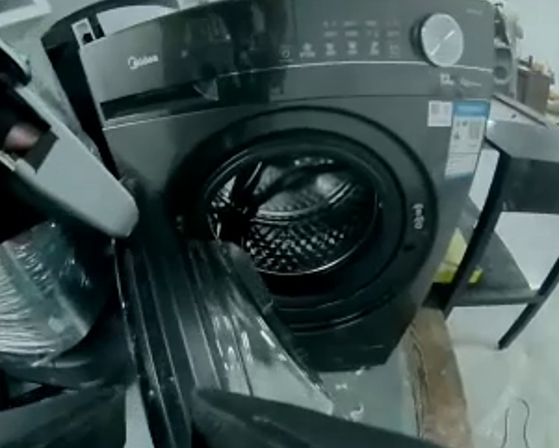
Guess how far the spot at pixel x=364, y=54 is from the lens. ~34.6cm
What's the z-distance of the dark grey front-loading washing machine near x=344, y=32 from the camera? ~33.0cm
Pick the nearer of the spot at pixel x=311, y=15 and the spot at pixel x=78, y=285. The spot at pixel x=311, y=15
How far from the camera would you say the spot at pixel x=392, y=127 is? ~39.8cm
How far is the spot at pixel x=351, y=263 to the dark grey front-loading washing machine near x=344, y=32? ~43.5cm
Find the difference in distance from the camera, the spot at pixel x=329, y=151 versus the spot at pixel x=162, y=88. ~7.4cm
